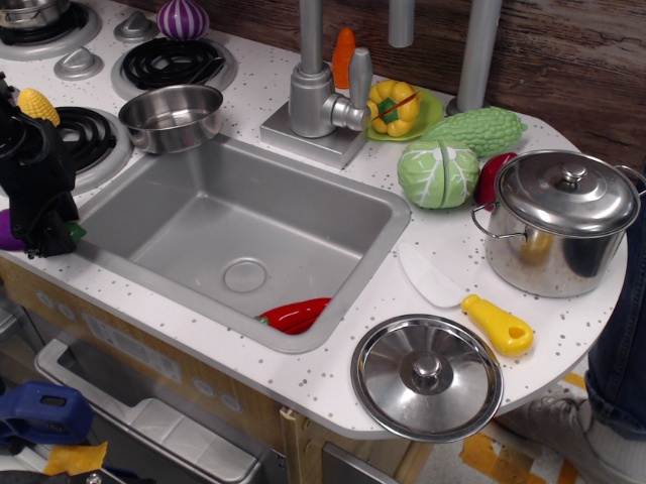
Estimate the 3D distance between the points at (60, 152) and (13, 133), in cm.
3.3
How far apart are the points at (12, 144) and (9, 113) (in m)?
0.021
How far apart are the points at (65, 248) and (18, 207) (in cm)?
5.8
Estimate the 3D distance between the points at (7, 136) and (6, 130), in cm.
0.5
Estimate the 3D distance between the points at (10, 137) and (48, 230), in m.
0.075
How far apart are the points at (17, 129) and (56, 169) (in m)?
0.036
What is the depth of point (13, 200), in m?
0.442
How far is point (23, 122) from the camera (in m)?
0.426
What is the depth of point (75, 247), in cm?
48.7
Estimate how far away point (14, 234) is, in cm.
42.1
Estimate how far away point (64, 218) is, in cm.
51.0
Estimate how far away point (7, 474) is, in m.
0.265
